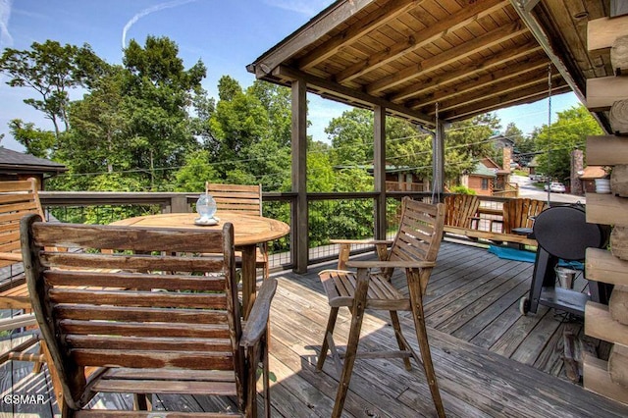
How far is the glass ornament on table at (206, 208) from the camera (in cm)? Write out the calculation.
Edge pixels: (206, 193), (206, 221)
Physical size ≈ 19.2 cm
Size in pixels = 221 - 193 = 28 px
Focal length ≈ 290 px
Depth = focal length × physical size / size in pixels = 290 × 19.2 / 28 = 198.9 cm
